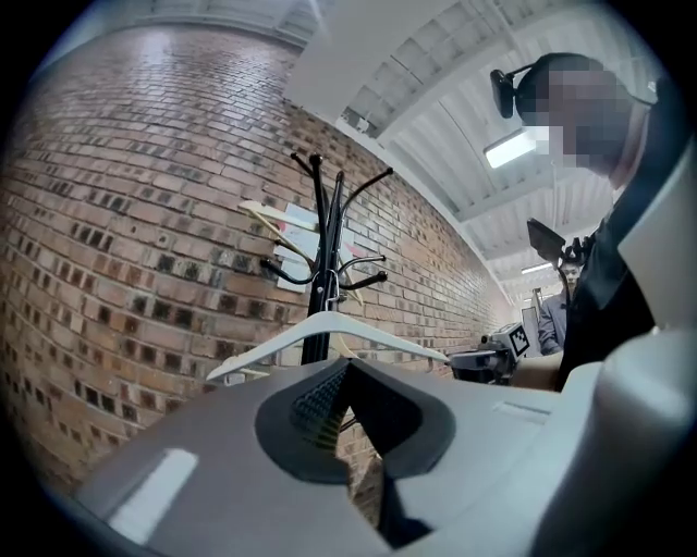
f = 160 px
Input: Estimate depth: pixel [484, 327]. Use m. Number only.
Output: 1.66
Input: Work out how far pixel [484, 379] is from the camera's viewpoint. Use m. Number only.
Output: 0.24
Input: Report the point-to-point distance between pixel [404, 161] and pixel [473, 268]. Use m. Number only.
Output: 1.54
